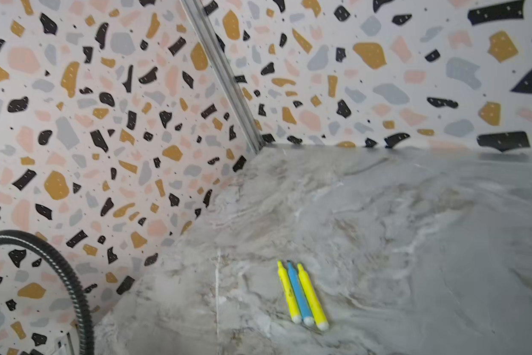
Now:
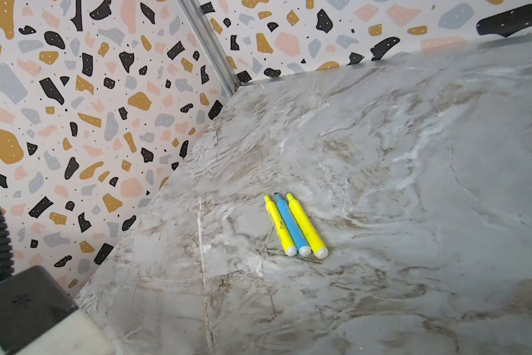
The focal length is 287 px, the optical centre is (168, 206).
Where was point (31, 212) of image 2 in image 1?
[68, 243]
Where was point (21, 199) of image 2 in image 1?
[61, 230]
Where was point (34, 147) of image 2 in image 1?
[78, 187]
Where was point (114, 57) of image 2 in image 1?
[155, 115]
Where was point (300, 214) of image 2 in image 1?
[308, 285]
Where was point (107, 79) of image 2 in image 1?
[146, 133]
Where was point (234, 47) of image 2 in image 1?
[262, 113]
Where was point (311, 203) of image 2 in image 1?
[318, 276]
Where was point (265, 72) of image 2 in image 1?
[288, 138]
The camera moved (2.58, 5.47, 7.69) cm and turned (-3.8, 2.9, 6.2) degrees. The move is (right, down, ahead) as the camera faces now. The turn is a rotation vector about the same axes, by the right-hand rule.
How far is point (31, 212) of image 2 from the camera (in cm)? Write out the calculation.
In image 1: (68, 243)
Lens distortion: small
With the camera's turn undone = (68, 243) rotated by (3.8, -2.9, -6.2) degrees = (56, 236)
Disparity in x = 56 - 31 = 25 px
Pixels from centre = 56 - 168 = -112 px
Depth = (focal length * move right - pixels from centre * move ahead) / disparity = (287 * 2.58 - (-112) * 7.69) / 25 = (740.46 - (-861.28)) / 25 = 1601.74 / 25 = 64.1 cm
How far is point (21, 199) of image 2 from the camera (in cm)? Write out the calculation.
In image 1: (61, 230)
Lens distortion: small
With the camera's turn undone = (61, 230) rotated by (3.8, -2.9, -6.2) degrees = (47, 224)
Disparity in x = 47 - 21 = 26 px
Pixels from centre = 47 - 168 = -121 px
Depth = (focal length * move right - pixels from centre * move ahead) / disparity = (287 * 2.58 - (-121) * 7.69) / 26 = (740.46 - (-930.49)) / 26 = 1670.95 / 26 = 64.3 cm
